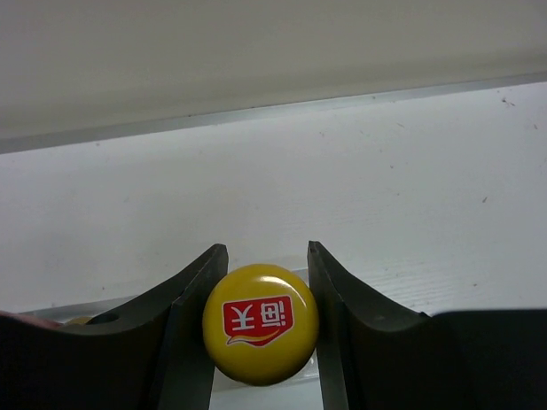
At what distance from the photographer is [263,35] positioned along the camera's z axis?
338 mm

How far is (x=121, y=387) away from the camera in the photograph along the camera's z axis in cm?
5.7

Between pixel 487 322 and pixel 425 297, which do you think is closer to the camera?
pixel 487 322

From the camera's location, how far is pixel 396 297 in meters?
0.307

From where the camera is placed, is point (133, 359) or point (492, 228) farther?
point (492, 228)

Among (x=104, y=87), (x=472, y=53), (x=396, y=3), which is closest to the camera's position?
(x=396, y=3)

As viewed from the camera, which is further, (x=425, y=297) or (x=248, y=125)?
(x=248, y=125)

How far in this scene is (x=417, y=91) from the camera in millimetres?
414

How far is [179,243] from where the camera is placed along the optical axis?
336 millimetres

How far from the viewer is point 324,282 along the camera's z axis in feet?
0.323

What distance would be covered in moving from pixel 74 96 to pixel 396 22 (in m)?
0.344

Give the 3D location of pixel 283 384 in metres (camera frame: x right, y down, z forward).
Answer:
(0.008, 0.145, 0.279)

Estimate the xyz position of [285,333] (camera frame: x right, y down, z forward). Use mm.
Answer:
(3, 33, 89)

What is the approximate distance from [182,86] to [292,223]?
0.194 m

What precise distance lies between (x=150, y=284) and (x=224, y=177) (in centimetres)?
12.8

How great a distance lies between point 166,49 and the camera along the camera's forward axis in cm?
33.5

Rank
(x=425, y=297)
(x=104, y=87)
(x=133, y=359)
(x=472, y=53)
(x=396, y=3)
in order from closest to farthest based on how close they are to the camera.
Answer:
(x=133, y=359), (x=425, y=297), (x=396, y=3), (x=104, y=87), (x=472, y=53)

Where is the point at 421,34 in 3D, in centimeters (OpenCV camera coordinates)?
(15.6, -18.1, 36.3)

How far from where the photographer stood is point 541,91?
1.325ft

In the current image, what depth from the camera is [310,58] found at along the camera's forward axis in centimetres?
37.1

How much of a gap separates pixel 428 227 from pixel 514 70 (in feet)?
0.860

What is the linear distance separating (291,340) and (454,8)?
0.382 m

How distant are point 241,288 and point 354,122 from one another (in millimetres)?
335
